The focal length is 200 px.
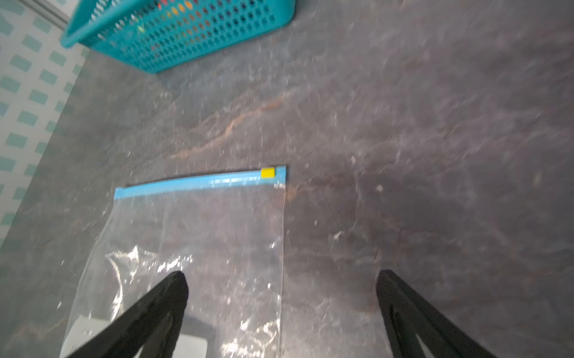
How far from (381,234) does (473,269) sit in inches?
2.02

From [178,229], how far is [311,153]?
0.17 metres

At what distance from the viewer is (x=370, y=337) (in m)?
0.13

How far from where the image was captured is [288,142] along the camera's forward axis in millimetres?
202

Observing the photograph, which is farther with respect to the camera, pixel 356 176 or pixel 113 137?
pixel 113 137

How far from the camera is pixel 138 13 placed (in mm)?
232

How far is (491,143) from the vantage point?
0.13 metres

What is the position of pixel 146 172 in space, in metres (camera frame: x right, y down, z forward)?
(-0.195, 0.002, 0.290)

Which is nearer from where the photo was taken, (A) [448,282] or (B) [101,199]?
(A) [448,282]

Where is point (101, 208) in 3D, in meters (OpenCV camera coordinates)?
(-0.283, 0.055, 0.315)

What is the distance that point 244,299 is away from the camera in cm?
17.6

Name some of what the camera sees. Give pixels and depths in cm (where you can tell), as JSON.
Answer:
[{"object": "yellow slider", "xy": [267, 172], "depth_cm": 19.9}, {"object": "clear zip-top bag", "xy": [217, 236]}]

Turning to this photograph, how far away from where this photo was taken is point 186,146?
0.27m

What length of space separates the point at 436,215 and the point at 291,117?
5.68 inches

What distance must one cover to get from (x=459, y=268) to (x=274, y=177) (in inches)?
5.75

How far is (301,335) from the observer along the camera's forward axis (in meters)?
0.15

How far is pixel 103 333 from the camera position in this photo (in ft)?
0.20

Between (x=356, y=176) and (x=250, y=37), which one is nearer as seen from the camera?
(x=356, y=176)
